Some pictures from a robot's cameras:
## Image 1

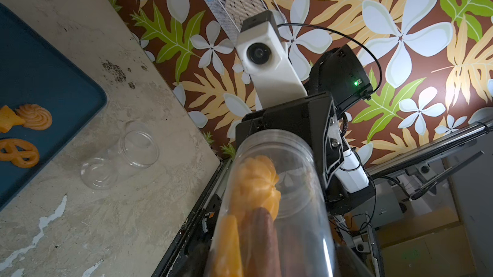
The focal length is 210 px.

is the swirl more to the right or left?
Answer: left
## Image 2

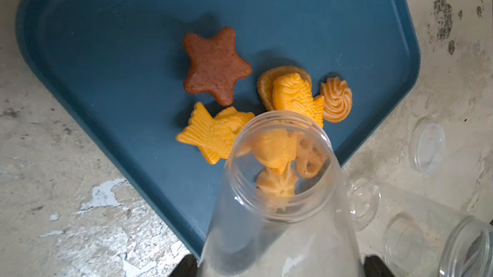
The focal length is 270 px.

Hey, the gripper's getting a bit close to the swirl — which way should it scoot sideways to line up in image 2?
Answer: right
